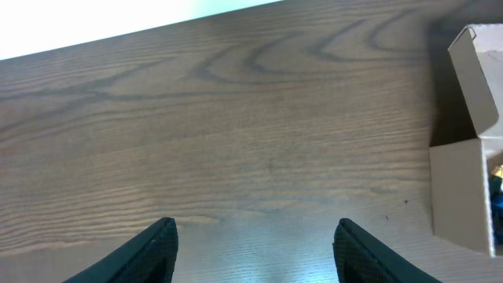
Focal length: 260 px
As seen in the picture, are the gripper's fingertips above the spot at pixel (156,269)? Yes.
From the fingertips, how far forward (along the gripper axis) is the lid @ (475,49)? About 267 millimeters.
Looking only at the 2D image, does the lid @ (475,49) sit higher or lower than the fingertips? Higher.
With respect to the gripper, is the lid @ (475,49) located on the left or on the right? Right.
